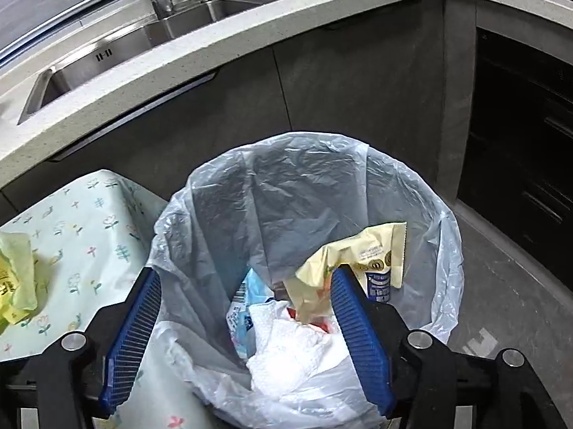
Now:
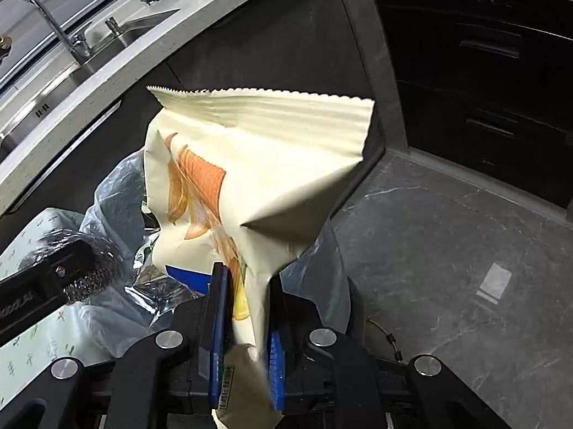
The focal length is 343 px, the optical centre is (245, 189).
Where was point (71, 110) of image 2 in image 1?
[156, 67]
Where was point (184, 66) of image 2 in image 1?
[287, 57]
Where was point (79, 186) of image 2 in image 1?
[137, 152]
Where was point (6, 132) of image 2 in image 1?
[58, 67]
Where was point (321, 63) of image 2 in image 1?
[407, 94]
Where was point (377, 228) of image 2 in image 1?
hidden
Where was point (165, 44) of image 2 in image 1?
[277, 28]
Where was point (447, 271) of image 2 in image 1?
[461, 331]
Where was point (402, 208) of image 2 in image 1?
hidden
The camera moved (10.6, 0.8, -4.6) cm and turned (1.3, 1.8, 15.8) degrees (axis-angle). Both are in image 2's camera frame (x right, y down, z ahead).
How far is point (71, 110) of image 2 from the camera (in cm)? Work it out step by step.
Match in image 1: (156, 67)
Lens distortion: too large to triangulate
Estimated depth ~ 50.6 cm
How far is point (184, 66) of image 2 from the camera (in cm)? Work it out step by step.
Match in image 1: (287, 57)
Lens distortion: too large to triangulate
Estimated depth ~ 60.9 cm
